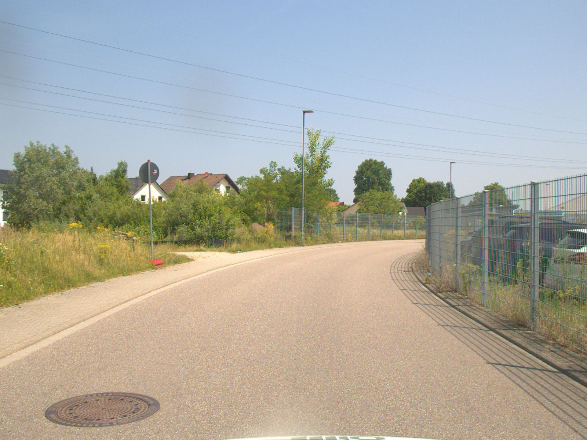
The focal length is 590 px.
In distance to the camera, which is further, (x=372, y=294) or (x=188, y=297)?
(x=372, y=294)

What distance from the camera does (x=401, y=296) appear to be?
12.2 m

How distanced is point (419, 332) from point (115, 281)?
23.9 ft

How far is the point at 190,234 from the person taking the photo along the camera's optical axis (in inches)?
1096

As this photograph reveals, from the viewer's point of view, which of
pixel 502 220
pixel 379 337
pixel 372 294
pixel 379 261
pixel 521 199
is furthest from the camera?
pixel 379 261

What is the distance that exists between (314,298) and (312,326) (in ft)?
10.3

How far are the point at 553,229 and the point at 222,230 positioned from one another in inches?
829

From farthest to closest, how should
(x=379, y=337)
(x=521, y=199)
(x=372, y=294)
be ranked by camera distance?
(x=372, y=294) → (x=521, y=199) → (x=379, y=337)

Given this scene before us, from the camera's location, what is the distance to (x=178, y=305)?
398 inches

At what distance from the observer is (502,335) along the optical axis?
824 cm

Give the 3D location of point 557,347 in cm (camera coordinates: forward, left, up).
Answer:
(732, -329, -151)

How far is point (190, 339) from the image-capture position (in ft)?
24.1

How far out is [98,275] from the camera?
13.1m

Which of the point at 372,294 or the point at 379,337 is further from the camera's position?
the point at 372,294

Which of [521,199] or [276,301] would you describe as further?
[276,301]

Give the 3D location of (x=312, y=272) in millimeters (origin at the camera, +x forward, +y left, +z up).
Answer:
(17367, -548, -1465)

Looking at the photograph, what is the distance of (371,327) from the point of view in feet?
27.8

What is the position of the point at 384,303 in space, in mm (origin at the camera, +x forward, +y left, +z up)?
(11276, -1738, -1514)

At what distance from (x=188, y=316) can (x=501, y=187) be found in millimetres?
5705

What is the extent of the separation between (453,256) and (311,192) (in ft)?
67.4

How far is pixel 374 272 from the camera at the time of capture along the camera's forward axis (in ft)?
58.7

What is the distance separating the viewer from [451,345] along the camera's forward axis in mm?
7524

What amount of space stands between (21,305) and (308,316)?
4.39 m
